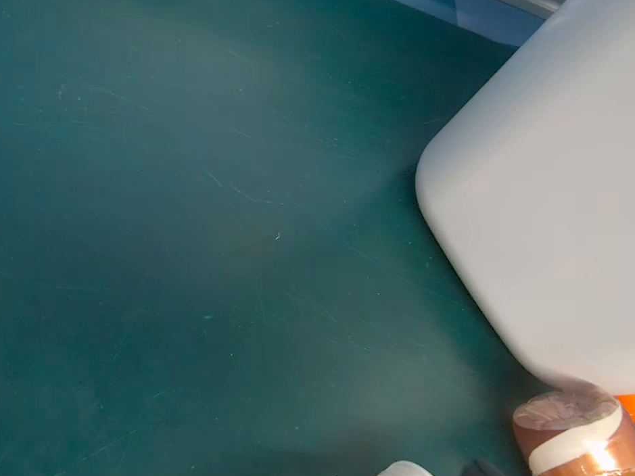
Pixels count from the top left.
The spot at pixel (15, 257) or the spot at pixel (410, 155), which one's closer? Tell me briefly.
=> That would be the spot at pixel (15, 257).
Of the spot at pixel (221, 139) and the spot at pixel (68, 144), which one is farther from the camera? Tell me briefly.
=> The spot at pixel (221, 139) sits farther back.
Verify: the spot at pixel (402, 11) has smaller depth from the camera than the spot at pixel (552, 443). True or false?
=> false
